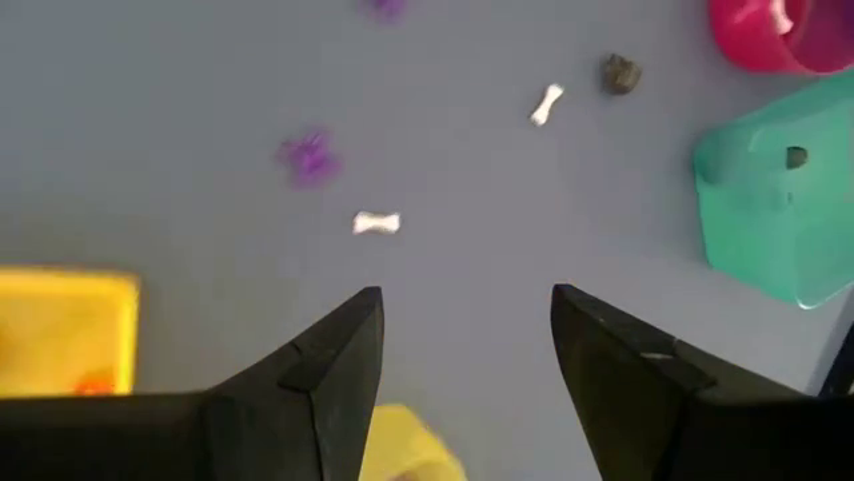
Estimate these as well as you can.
1. When listing objects in order starting from the image's right edge, does the purple spider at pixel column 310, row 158 come after or before the gripper?
(A) before
(B) after
B
2. To back off from the purple spider, should the gripper head right or left in the camera's view?
(A) right
(B) left
A
